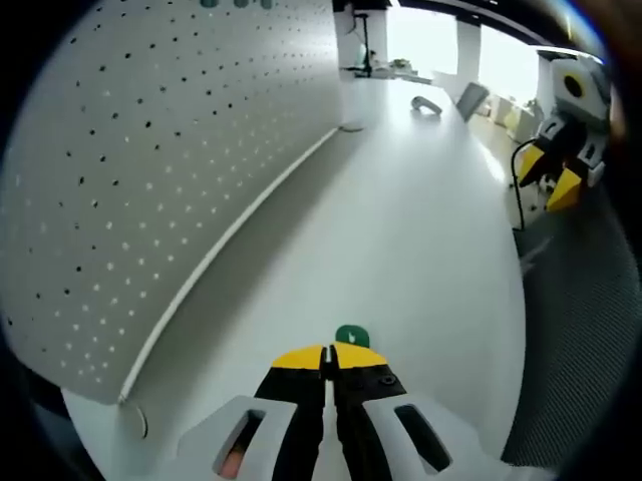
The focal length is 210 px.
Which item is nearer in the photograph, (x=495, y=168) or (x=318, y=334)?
(x=318, y=334)

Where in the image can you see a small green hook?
(347, 336)

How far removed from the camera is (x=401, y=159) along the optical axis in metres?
0.360

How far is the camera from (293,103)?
297 millimetres

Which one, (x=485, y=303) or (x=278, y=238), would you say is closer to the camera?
(x=485, y=303)

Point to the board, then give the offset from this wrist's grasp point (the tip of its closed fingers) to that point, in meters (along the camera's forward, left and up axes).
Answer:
(150, 161), offset (0.011, 0.154, 0.126)

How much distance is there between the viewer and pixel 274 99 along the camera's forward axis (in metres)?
0.254

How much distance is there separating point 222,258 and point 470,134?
711 millimetres

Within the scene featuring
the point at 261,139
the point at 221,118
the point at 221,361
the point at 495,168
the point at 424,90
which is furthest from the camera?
the point at 424,90

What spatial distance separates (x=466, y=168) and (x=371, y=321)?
1.192 ft

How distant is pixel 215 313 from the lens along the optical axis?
0.649ft

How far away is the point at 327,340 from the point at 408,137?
0.469 m

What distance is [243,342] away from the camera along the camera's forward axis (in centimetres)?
17.7

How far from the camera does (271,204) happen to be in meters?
0.301

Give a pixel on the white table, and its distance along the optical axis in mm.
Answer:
[401, 220], 257 mm

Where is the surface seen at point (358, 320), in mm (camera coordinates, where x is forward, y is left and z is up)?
(184, -32, -68)

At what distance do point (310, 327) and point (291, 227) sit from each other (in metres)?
0.130

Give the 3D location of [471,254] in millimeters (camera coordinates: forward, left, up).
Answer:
(213, -179, -11)

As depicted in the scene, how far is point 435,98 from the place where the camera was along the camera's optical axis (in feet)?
2.689

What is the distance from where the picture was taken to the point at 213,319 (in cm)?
19.3
